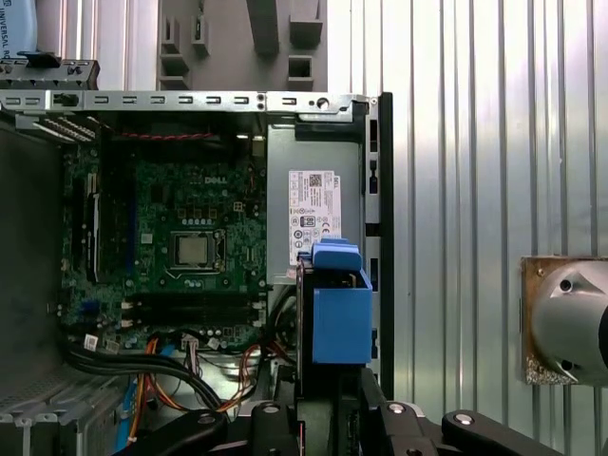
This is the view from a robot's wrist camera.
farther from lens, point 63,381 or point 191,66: point 191,66
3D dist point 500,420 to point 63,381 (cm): 51.2
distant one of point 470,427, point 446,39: point 446,39
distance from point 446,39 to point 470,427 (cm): 50.5
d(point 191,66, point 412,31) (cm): 28.5
